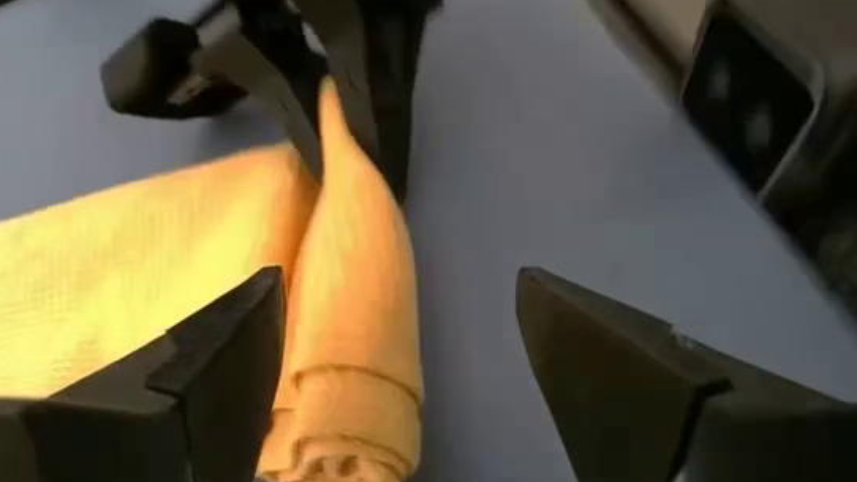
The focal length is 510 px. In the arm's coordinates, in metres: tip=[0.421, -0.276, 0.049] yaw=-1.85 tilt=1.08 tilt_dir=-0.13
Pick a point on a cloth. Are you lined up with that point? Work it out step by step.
Cloth: pixel (5, 310)
Where the gripper would land if lowered vertically: (442, 388)
Offset right in the picture ~ -0.190 m
Offset up in the picture ~ 0.058 m
Picture right, in the arm's axes = (cos(yaw), sin(yaw)) = (cos(-1.85), sin(-1.85)) = (-0.276, -0.961)
Picture up, in the arm's axes = (-sin(yaw), cos(yaw)) = (0.961, -0.276)
Move = offset right * picture right + offset up * picture up = -0.190 * (-0.276, -0.961) + 0.058 * (0.961, -0.276) = (0.108, 0.167) m
Goal = tip + move = (0.421, -0.276) + (0.108, 0.167) = (0.529, -0.109) m
Distance to move = sqrt(0.108**2 + 0.167**2) = 0.199 m
Lined up (within 0.02 m)? 0.199 >= 0.02, so no
